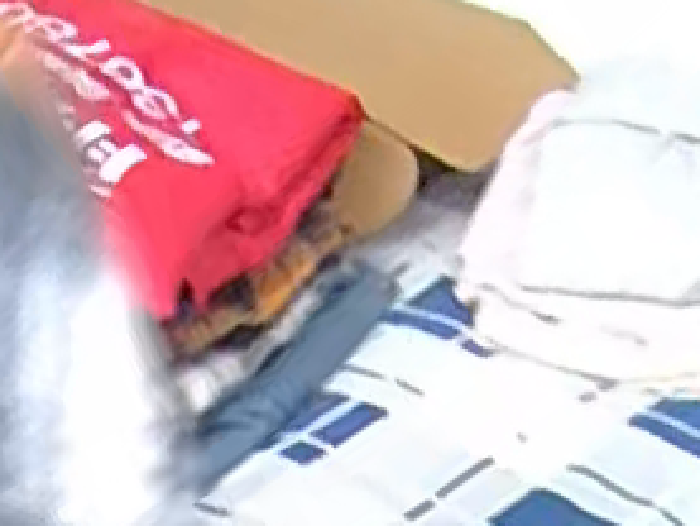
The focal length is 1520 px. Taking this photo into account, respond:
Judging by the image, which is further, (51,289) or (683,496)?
(683,496)

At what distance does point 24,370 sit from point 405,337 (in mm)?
583

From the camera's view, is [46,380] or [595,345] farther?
[595,345]

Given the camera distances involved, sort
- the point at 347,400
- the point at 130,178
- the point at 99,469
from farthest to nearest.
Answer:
the point at 347,400 → the point at 130,178 → the point at 99,469

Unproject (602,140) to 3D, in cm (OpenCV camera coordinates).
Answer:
(14.1, -6.8, 88.0)

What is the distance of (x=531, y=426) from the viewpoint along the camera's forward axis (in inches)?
30.32

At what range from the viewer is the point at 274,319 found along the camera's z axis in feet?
2.576

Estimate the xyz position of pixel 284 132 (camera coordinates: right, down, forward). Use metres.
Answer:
(-0.035, -0.068, 0.802)

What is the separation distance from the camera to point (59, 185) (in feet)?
0.870

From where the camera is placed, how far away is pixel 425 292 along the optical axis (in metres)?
0.907

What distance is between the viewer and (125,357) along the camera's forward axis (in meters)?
0.262

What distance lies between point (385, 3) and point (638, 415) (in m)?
0.479

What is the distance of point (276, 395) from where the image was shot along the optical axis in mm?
764

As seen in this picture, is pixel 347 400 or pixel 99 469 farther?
pixel 347 400

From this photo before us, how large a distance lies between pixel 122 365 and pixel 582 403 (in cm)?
56.6

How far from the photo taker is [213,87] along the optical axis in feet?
2.776

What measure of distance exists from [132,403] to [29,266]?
0.099 feet

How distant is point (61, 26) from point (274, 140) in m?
0.133

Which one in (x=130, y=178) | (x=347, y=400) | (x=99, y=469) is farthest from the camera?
(x=347, y=400)

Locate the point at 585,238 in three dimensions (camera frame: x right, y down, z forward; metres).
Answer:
(0.129, -0.013, 0.858)

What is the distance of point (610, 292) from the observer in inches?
33.06

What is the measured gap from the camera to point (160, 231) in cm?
68.2

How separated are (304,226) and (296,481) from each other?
0.526ft
